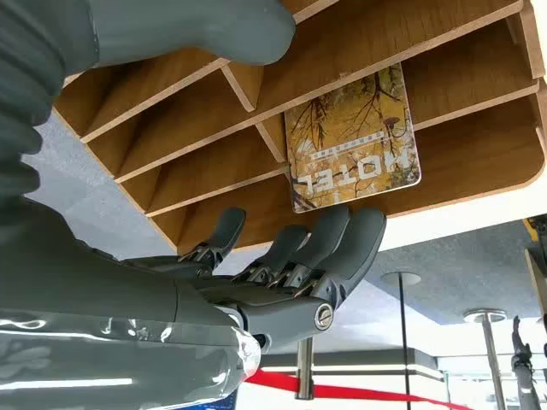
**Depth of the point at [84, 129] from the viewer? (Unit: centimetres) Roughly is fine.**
18cm.

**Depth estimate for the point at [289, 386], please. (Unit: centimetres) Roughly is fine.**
95cm.

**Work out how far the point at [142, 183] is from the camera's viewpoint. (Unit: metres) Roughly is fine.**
0.22m.

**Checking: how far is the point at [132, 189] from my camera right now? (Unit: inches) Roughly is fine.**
8in.

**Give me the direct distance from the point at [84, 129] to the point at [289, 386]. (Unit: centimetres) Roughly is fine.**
93cm.

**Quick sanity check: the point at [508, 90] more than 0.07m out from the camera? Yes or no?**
Yes.

